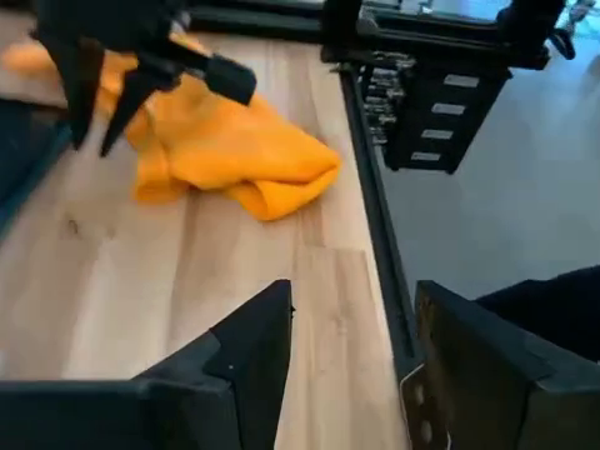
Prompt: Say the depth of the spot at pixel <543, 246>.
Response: ~123.8 cm

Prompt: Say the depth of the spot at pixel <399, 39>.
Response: ~47.8 cm

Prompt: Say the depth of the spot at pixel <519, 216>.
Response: ~131.1 cm

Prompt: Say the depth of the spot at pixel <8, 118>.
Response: ~35.2 cm

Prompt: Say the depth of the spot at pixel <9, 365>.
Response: ~22.8 cm

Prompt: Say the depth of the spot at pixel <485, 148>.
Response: ~152.0 cm

